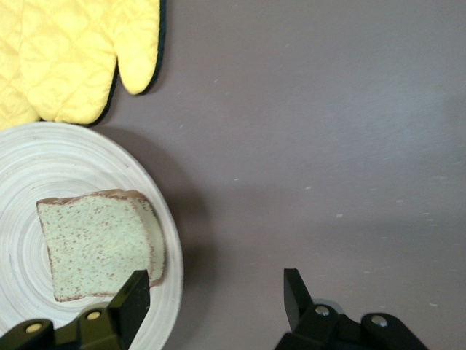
Given the gripper's current pointing direction, how far ahead of the fingertips is the bread @ (95,244)? Tell me briefly.
About 128 mm, forward only.

quick check: the bread @ (95,244) left or right of the tool tip
Tell me briefly.
Hmm, left.

